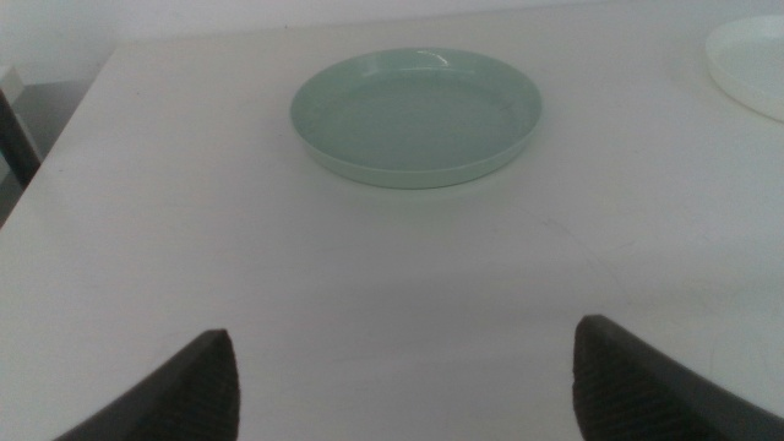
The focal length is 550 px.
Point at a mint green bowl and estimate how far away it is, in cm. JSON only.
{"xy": [414, 118], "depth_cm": 43.1}
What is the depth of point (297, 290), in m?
0.30
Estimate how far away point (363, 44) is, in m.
0.55
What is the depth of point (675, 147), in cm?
38.4
